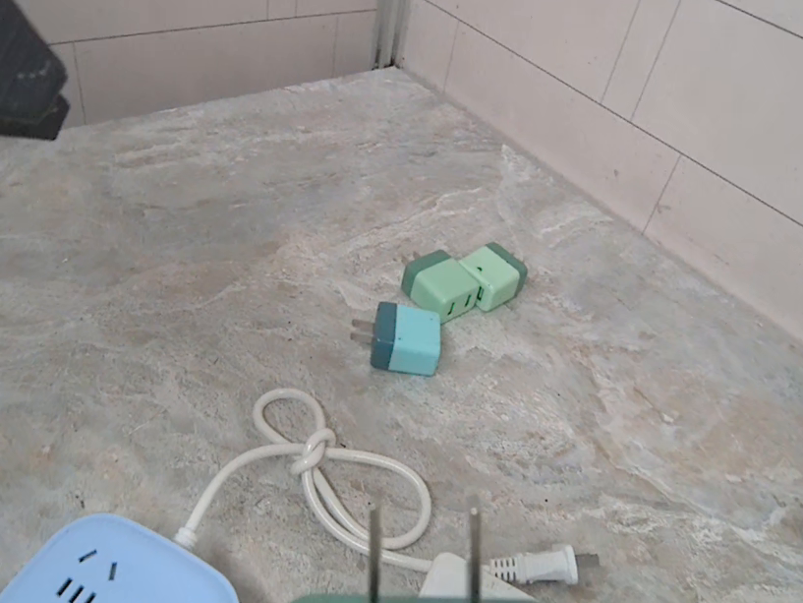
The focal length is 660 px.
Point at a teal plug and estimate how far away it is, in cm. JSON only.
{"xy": [402, 331], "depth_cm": 45.3}
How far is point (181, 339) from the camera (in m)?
0.451
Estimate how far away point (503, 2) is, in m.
0.713
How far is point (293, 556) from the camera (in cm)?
35.3
